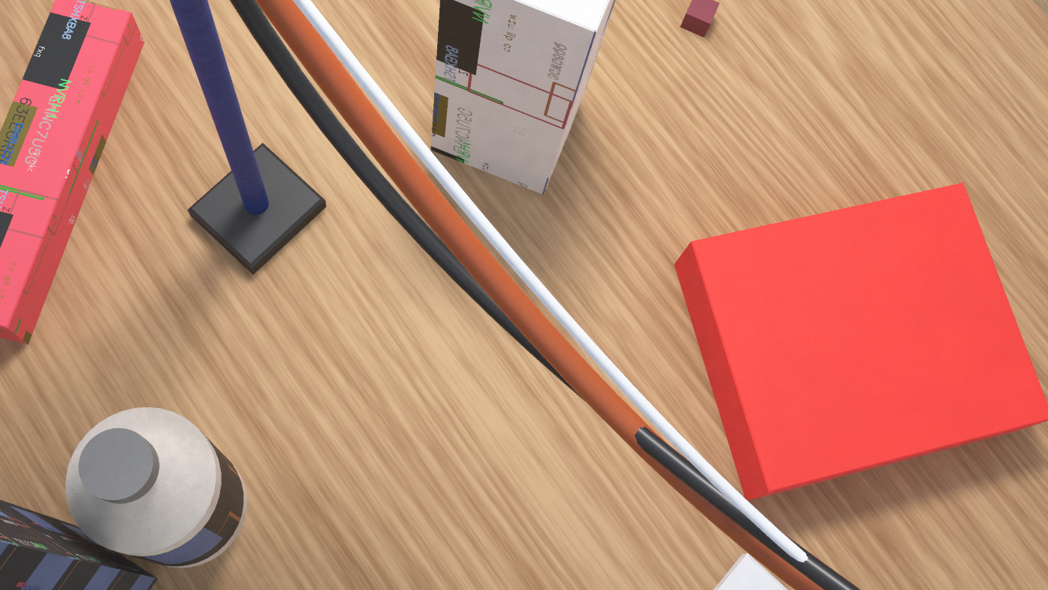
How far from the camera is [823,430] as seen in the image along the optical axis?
62.9cm

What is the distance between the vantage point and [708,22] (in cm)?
72.7

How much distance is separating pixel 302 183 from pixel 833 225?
313 mm

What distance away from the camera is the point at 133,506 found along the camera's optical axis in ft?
1.60

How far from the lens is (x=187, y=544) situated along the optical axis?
53.4 cm

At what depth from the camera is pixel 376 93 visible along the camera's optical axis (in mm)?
372

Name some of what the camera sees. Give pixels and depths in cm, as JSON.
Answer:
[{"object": "box", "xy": [857, 339], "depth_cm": 64.6}]

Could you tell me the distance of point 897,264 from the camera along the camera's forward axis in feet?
2.17

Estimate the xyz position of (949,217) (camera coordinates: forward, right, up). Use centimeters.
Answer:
(67.5, 25.2, 4.6)

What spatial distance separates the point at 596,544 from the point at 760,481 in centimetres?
9.8

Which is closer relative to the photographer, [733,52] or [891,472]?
[891,472]

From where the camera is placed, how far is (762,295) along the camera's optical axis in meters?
0.65

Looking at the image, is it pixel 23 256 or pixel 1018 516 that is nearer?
pixel 23 256

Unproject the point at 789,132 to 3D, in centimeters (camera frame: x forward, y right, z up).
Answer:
(72.9, 17.0, 10.4)

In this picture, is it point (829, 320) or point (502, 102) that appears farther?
point (829, 320)

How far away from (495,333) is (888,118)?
0.30 metres

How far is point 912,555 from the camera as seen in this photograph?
25.95 inches

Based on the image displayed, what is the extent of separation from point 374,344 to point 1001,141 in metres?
0.43
